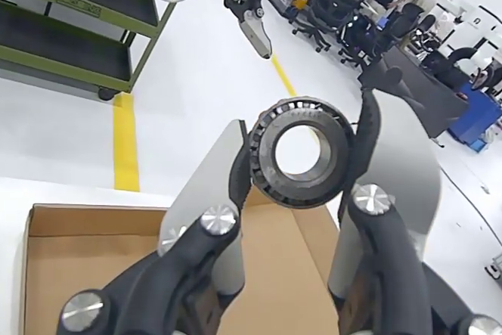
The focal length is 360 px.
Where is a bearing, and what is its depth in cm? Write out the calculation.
Location: (333, 165)
Endpoints: (287, 207), (309, 97)
Apparent size = √((309 − 287)² + (207 − 97)²) = 112 px
Physical size ≈ 3.8 cm
Depth = focal length × physical size / apparent size = 360 × 3.8 / 112 = 12.2 cm
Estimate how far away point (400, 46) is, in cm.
337.8
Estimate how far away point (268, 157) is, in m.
0.120
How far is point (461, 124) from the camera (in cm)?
395.7
